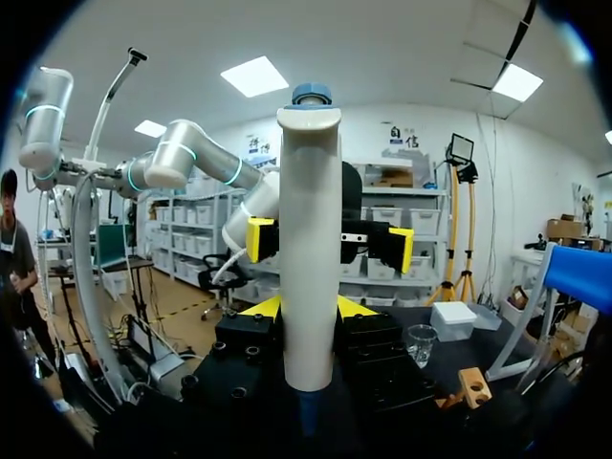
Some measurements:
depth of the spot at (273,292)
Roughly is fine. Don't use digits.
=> One hundred ninety-nine centimetres.
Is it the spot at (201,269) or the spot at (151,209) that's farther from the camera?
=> The spot at (151,209).
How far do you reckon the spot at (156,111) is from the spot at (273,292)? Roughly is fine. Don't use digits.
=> Three hundred twenty-two centimetres.
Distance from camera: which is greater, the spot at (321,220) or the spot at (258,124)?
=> The spot at (258,124).
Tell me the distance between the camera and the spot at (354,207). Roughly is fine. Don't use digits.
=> Twenty-one centimetres.
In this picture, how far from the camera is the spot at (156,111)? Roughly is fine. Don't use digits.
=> Two hundred twelve centimetres.
